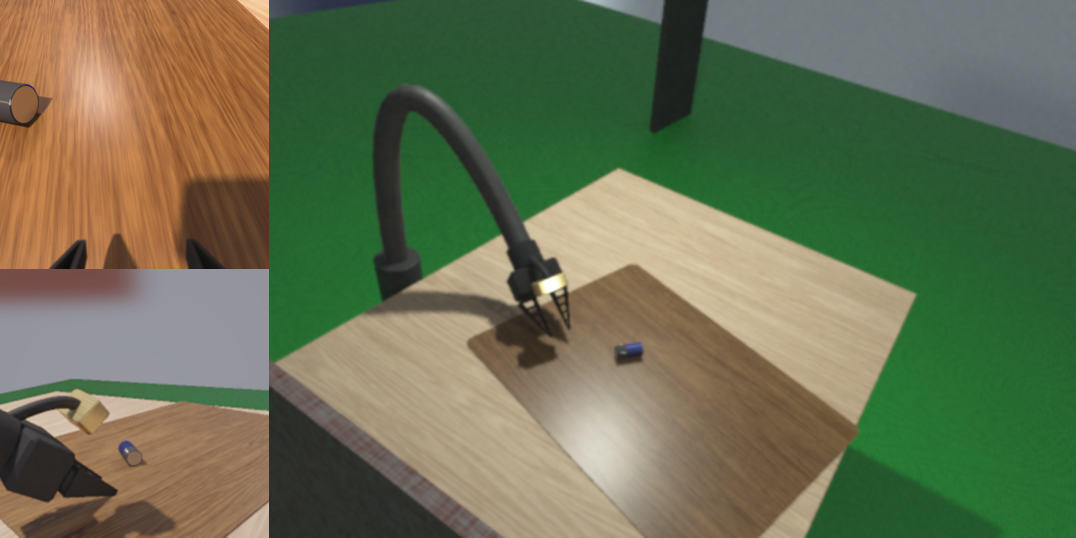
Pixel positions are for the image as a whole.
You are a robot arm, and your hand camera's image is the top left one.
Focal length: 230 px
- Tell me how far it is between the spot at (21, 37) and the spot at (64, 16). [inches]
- 2.1 in
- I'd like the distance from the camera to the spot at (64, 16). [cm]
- 25.2 cm
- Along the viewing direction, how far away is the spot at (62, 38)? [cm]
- 22.3 cm
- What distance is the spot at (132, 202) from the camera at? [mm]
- 116 mm
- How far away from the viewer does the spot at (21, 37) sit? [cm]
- 23.1 cm
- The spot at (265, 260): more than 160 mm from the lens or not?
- nope
